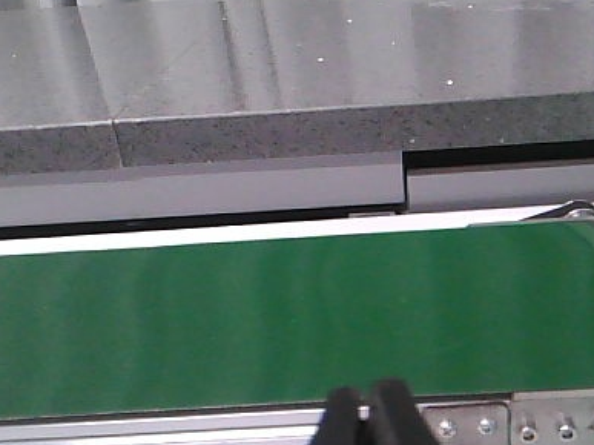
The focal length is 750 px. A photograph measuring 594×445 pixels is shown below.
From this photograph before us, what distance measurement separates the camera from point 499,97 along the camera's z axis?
55.4 centimetres

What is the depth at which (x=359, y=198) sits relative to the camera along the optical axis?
2.017ft

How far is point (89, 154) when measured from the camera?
0.606 meters

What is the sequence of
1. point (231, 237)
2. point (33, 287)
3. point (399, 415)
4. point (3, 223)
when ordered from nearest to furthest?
1. point (399, 415)
2. point (33, 287)
3. point (231, 237)
4. point (3, 223)

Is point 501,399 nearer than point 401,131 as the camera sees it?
Yes

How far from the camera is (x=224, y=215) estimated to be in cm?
63.3

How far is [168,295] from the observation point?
1.269ft

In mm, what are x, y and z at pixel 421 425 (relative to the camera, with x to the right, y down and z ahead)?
(16, 26, 97)

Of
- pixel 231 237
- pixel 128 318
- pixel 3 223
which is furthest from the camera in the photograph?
pixel 3 223

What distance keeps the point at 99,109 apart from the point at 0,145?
7.8cm

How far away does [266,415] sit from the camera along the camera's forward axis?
0.298m

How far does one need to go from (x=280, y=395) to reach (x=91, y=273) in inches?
6.31

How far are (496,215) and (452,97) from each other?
10.2 cm

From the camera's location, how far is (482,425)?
288 mm

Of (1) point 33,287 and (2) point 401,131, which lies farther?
(2) point 401,131

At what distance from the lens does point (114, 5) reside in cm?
115.9

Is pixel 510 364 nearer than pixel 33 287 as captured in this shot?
Yes

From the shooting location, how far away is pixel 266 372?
32.0 cm

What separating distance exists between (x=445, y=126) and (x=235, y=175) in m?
0.172

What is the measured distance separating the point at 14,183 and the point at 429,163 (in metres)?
0.333

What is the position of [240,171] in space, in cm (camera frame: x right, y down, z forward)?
(-4.5, -4.1, 61.0)

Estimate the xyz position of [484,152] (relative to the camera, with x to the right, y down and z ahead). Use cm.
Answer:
(15.1, -5.6, 60.0)

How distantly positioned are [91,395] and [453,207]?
372 mm
